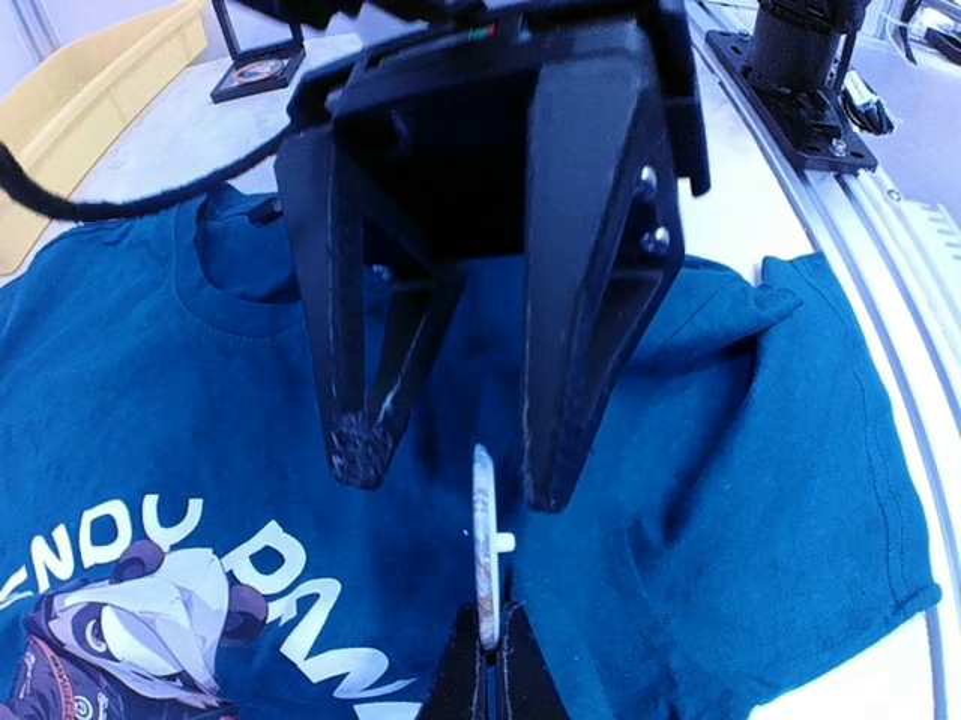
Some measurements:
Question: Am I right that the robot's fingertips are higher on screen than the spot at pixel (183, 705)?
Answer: yes

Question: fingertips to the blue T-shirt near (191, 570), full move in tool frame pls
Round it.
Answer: left: 10 centimeters; down: 5 centimeters; forward: 5 centimeters

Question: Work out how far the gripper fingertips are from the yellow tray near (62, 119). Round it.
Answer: 44 centimeters

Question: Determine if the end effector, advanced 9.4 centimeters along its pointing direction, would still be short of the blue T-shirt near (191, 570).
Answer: no

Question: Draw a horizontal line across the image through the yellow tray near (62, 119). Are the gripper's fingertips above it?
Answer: no

